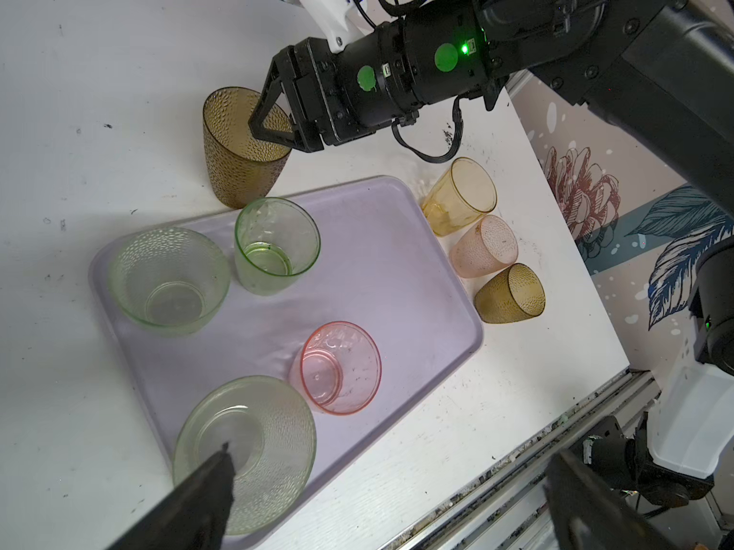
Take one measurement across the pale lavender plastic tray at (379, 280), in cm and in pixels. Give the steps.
True size: about 38.3 cm
Edge pixels: (146, 414), (446, 256)
Size in pixels = sqrt((446 - 146)^2 + (414 - 256)^2) = 339 px
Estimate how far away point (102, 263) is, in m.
0.275
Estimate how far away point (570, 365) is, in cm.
56.3
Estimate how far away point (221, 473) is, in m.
0.088
